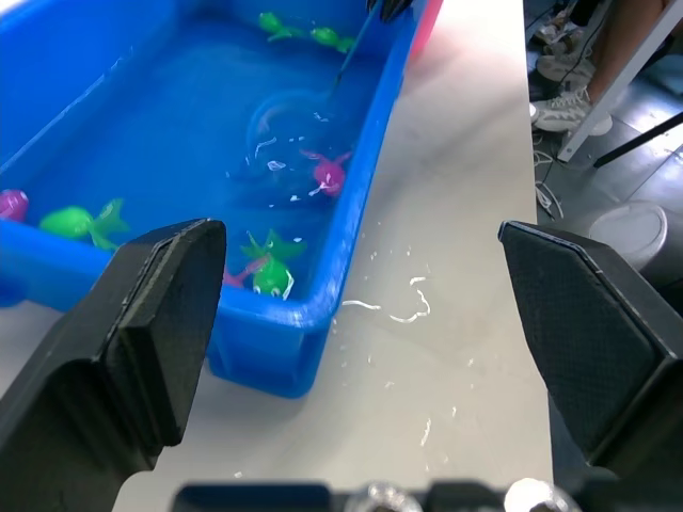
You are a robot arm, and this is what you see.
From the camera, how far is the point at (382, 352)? Around 21.4 cm
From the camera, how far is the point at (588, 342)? Around 6.8 cm
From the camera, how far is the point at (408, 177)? Around 29.5 cm
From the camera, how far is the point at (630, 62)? Around 110.3 cm
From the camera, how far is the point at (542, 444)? Around 19.5 cm
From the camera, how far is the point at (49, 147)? Around 22.8 cm
